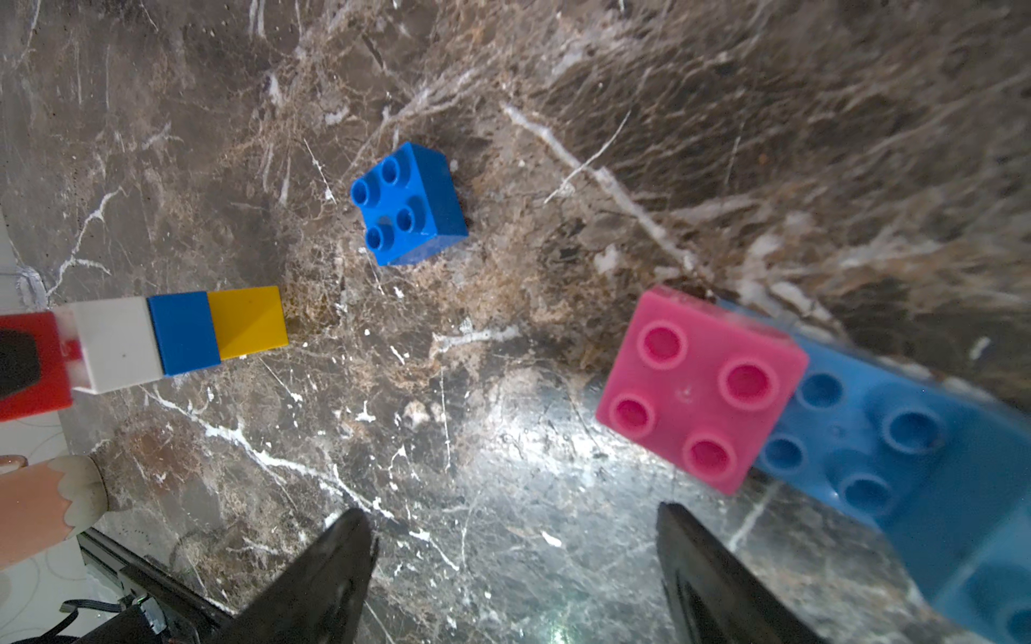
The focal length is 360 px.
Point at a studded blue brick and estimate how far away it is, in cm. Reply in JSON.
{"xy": [406, 197], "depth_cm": 12.6}
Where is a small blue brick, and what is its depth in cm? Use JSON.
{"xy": [180, 314], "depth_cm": 15.5}
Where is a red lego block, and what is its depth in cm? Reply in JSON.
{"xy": [706, 372], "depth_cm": 7.3}
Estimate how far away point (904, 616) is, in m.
0.097
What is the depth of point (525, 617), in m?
0.158
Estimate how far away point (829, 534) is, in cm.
10.2
